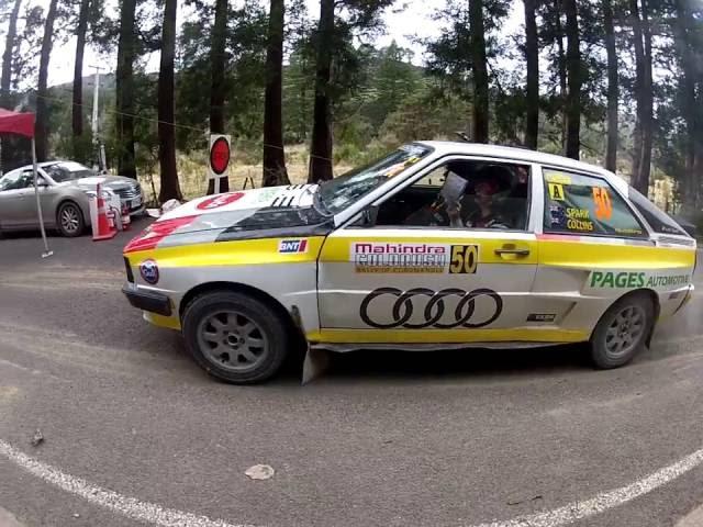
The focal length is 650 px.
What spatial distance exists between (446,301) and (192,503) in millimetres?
2025

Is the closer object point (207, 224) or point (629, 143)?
point (207, 224)

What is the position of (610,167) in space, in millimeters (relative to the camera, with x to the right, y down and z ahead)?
(7433, -2762, 18781)

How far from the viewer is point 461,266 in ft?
13.8

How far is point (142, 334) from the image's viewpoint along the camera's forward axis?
527 cm

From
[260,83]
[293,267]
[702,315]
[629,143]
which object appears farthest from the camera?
[629,143]

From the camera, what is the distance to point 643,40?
720 inches

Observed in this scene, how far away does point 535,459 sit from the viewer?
3488mm

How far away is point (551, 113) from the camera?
15.3m

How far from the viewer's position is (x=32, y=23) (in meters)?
25.5

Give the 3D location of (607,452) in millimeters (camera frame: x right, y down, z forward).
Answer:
(1410, 1042, 3594)

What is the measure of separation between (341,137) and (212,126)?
6.58 m

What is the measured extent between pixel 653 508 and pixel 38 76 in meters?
26.5

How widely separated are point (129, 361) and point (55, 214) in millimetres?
6954

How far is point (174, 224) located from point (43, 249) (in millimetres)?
5714

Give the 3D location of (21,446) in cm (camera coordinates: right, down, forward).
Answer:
(-176, 98, 349)

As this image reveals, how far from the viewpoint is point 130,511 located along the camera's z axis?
9.67 ft

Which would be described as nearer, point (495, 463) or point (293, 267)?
point (495, 463)

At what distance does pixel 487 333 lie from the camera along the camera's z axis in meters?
4.44

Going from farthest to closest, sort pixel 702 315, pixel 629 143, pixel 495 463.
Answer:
pixel 629 143
pixel 702 315
pixel 495 463

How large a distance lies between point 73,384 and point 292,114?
62.4 ft

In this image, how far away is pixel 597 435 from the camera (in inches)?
149

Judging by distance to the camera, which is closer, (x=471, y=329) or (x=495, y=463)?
(x=495, y=463)
